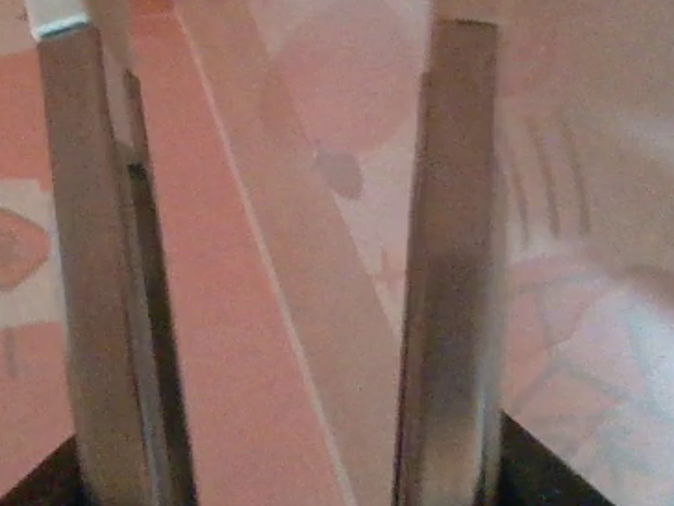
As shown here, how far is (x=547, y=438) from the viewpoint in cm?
17.0

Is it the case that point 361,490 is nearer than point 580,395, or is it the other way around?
point 580,395

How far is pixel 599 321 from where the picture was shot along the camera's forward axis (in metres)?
0.15

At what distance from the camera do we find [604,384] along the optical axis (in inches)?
6.06

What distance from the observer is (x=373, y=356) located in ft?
0.67

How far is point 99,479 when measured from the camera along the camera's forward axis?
7.6 cm

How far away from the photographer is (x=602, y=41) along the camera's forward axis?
0.13 metres

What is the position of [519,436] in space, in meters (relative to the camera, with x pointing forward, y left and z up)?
(0.082, -0.020, -0.020)

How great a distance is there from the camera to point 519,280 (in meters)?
0.16

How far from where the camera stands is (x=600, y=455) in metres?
0.16

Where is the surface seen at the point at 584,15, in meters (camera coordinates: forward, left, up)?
(0.129, -0.044, 0.042)

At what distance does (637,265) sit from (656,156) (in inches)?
0.85

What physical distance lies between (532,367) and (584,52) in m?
0.07

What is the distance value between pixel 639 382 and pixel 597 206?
36 millimetres

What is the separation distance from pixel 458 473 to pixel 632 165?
7.8cm

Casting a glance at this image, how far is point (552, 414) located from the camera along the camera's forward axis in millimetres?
166

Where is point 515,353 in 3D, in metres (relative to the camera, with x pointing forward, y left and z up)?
(0.167, -0.040, -0.022)
